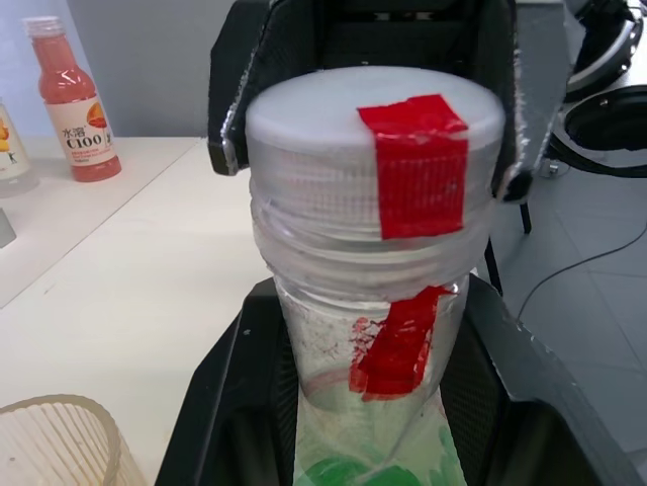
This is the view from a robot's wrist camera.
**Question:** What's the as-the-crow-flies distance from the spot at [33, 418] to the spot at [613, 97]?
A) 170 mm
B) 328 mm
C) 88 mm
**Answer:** B

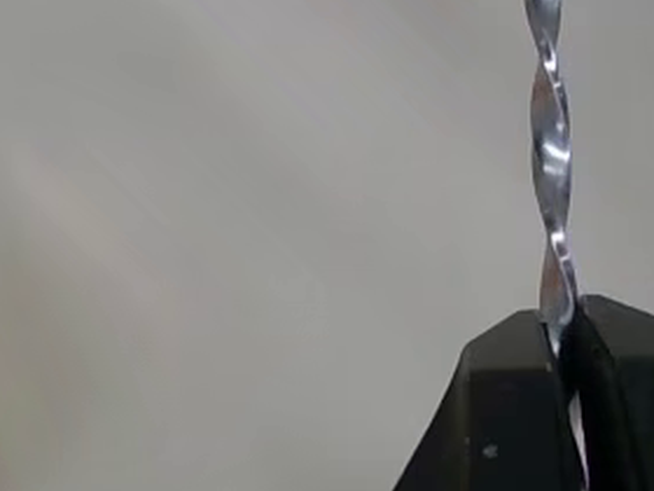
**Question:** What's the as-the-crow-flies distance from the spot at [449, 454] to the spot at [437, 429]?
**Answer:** 4 mm

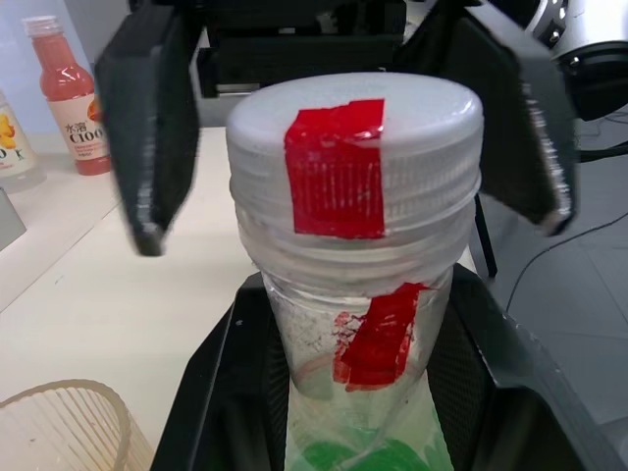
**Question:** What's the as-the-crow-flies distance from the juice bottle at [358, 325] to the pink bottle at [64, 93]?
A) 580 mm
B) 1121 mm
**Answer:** A

